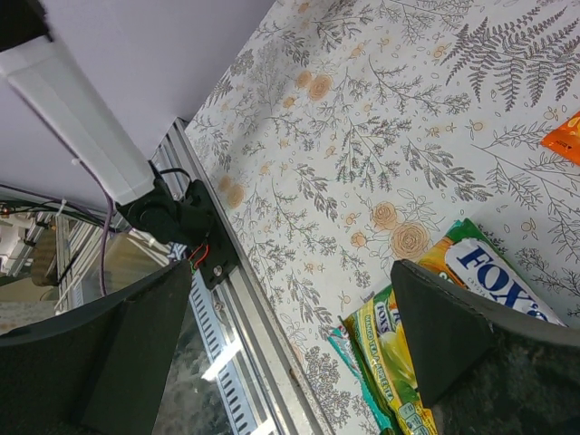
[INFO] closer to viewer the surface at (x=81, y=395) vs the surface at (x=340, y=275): The surface at (x=81, y=395).
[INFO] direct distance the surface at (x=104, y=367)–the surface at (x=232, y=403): 41.2 centimeters.
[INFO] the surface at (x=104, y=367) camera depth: 8.1 centimeters.
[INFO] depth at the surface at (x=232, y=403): 44.3 centimeters.
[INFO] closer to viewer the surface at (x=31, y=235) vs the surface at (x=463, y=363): The surface at (x=463, y=363).
